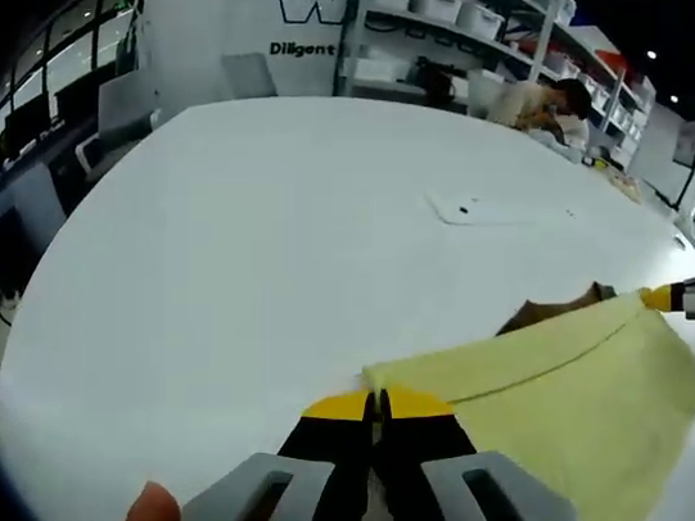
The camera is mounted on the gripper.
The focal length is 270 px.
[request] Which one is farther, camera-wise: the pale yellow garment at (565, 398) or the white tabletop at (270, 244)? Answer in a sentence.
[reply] Given the pale yellow garment at (565, 398) and the white tabletop at (270, 244), the farther one from the lens is the white tabletop.
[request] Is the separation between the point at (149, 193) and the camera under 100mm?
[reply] No.
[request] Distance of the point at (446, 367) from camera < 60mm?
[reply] No.
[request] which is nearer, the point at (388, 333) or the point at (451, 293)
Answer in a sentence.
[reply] Of the two, the point at (388, 333) and the point at (451, 293), the one nearest the camera is the point at (388, 333).
